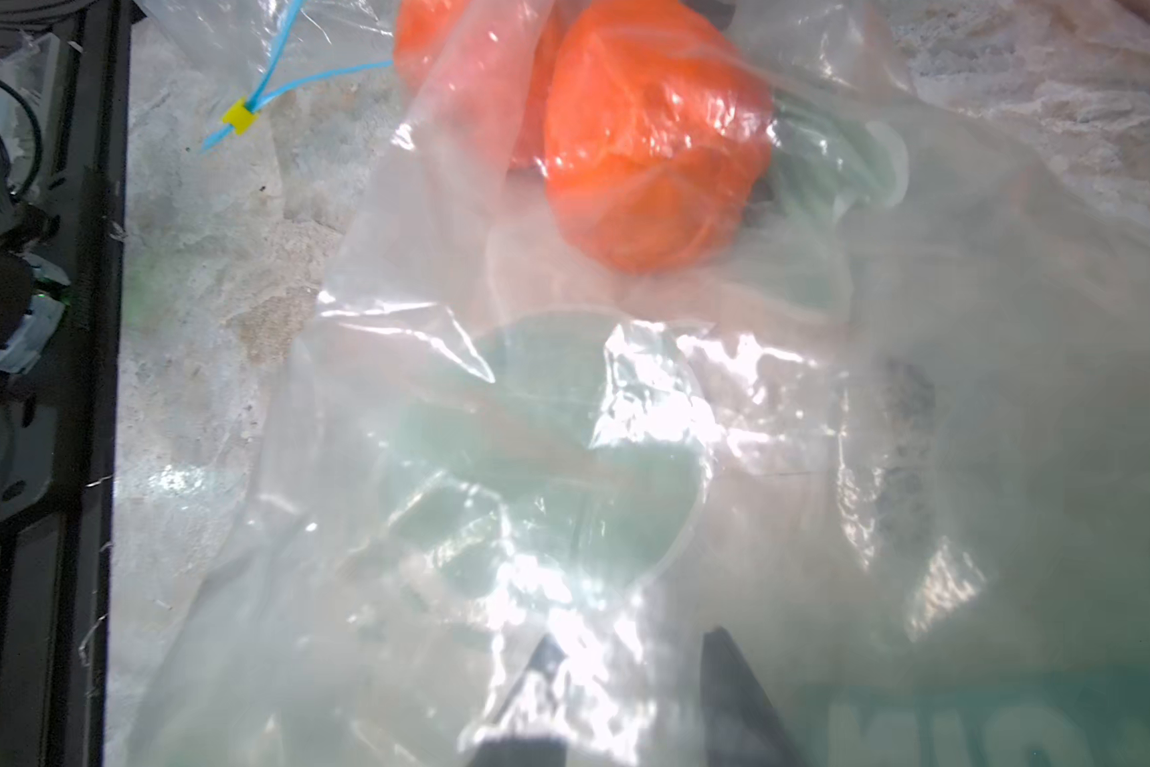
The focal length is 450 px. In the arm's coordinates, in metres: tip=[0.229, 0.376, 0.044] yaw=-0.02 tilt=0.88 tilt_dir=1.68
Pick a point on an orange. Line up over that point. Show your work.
Orange: pixel (660, 112)
Spot straight below the gripper: (649, 642)
Gap right in the picture ≈ 0.010 m
Gap up in the picture ≈ 0.125 m
Picture right, in the arm's axes = (cos(yaw), sin(yaw)) = (cos(-0.02), sin(-0.02)) = (1.000, -0.020)
Picture up, in the arm's axes = (-sin(yaw), cos(yaw)) = (0.020, 1.000)
Move = gap right × picture right + gap up × picture up = 0.010 × (1.000, -0.020) + 0.125 × (0.020, 1.000) = (0.013, 0.125) m
Goal = tip + move = (0.229, 0.376) + (0.013, 0.125) = (0.242, 0.501) m
Length of the move = √(0.013² + 0.125²) = 0.126 m
Already lined up (within 0.02 m)? 0.126 ≥ 0.02, so no
